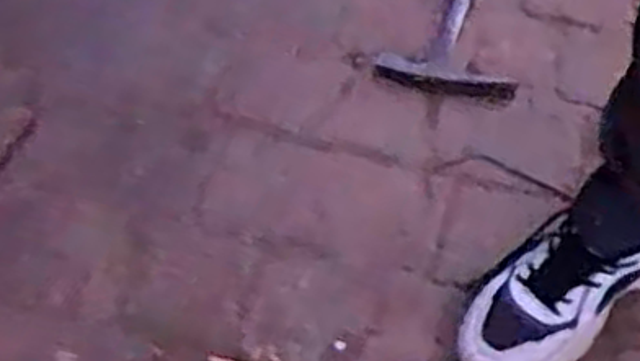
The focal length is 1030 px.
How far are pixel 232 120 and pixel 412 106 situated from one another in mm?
188

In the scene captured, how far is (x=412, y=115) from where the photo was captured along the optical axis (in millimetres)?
1078

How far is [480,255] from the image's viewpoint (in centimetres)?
98.2

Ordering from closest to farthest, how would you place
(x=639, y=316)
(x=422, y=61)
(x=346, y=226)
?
(x=639, y=316) < (x=346, y=226) < (x=422, y=61)

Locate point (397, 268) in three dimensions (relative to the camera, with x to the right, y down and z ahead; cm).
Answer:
(7.4, 8.4, 98.5)

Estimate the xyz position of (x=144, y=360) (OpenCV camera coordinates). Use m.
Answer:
(-0.155, 0.160, 0.965)

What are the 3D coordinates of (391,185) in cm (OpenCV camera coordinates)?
(7.2, 0.5, 103.7)

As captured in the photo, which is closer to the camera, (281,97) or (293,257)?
(293,257)

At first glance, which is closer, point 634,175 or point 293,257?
point 634,175

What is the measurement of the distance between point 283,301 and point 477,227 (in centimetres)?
19.8

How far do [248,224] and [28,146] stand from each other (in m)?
0.269

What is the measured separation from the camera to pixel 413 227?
39.66 inches

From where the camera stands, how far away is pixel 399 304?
0.963m

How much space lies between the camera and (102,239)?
1.095m

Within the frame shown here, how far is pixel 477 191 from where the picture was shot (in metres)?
1.018

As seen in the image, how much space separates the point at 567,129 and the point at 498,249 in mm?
160

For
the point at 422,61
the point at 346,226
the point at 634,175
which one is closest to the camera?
the point at 634,175

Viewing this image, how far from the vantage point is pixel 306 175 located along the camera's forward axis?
1.048 m

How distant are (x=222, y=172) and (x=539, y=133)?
12.84 inches

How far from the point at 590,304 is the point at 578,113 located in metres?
0.260

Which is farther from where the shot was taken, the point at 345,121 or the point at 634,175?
the point at 345,121

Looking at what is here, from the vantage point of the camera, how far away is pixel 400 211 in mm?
1021

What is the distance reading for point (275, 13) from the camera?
1.167 meters
